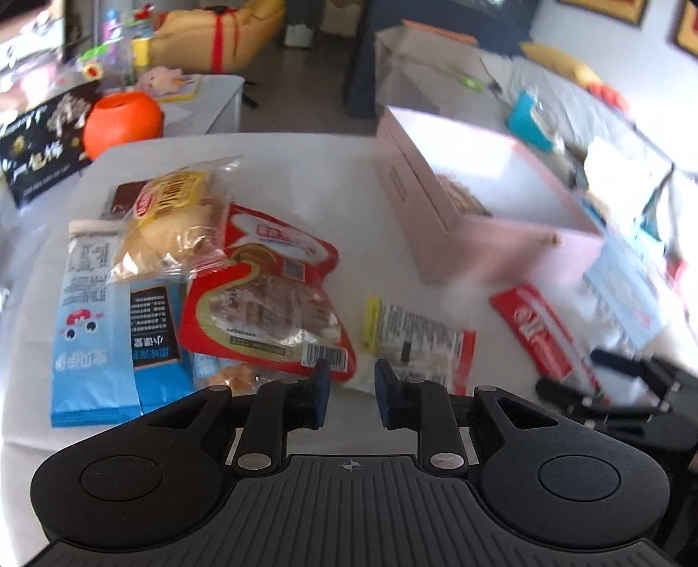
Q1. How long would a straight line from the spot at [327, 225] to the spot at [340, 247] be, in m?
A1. My estimate is 0.026 meters.

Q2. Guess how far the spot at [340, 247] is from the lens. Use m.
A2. Looks like 0.253 meters.

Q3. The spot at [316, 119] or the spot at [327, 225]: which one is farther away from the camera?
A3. The spot at [316, 119] is further.

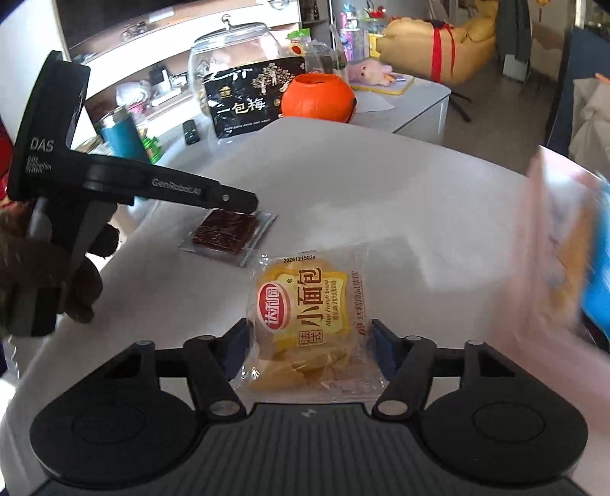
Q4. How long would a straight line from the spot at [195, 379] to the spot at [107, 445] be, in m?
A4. My estimate is 0.031 meters.

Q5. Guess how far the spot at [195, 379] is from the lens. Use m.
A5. Looks like 0.065 meters.

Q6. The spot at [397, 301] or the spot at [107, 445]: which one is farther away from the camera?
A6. The spot at [397, 301] is further.

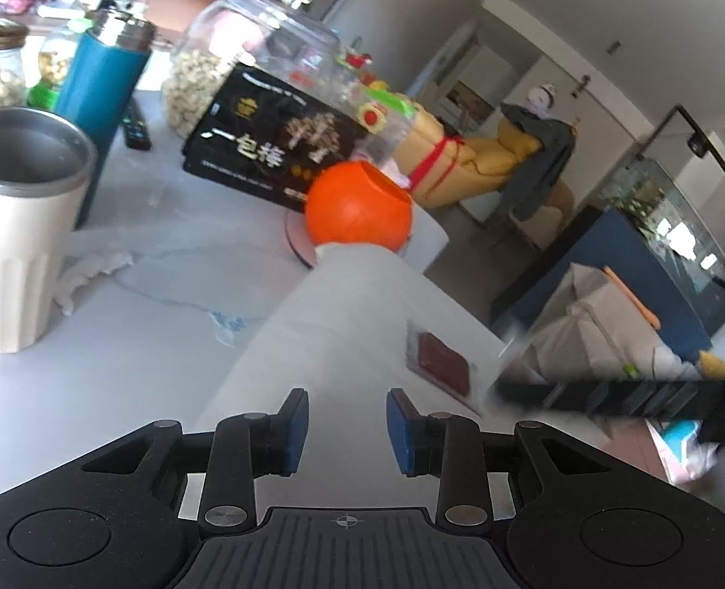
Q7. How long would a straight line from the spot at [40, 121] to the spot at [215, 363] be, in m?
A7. My estimate is 0.224 meters.

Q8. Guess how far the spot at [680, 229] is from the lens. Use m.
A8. Looks like 1.616 meters.

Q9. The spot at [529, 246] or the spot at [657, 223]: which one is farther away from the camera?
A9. The spot at [529, 246] is further.

